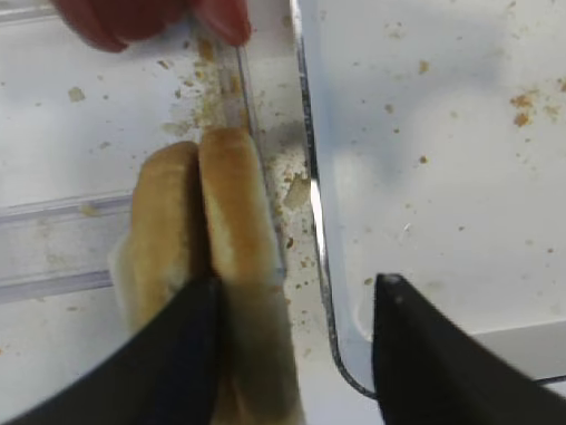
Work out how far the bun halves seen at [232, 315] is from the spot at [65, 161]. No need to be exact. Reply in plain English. It comes to 119 mm.
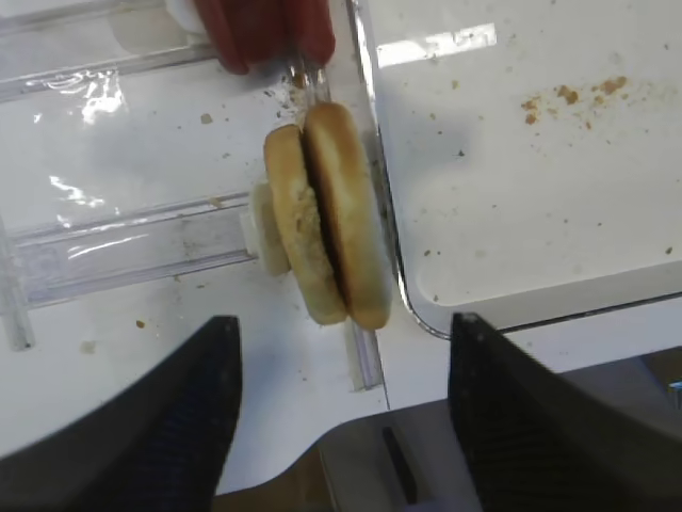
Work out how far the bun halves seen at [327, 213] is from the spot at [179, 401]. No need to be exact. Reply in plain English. It comes to 109 mm.
